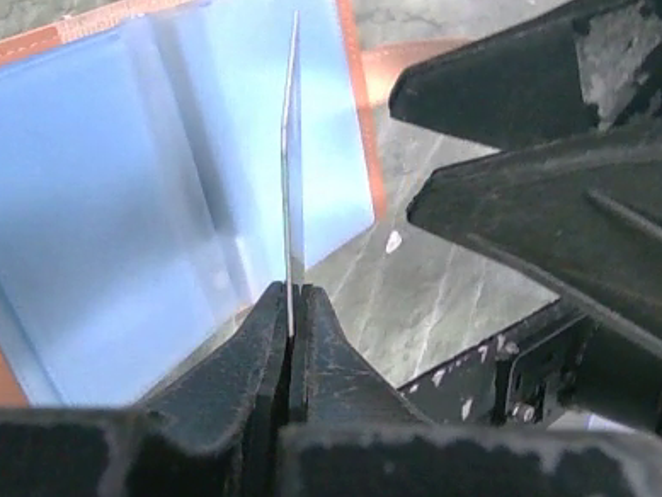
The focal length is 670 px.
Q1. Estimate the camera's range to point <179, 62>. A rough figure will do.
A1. 182 mm.

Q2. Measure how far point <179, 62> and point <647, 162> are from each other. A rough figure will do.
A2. 122 mm.

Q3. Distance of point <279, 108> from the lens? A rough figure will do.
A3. 210 mm.

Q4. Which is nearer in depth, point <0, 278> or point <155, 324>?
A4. Point <0, 278>.

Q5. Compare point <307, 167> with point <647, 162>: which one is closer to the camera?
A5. Point <647, 162>.

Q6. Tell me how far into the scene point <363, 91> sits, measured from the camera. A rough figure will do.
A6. 245 mm.

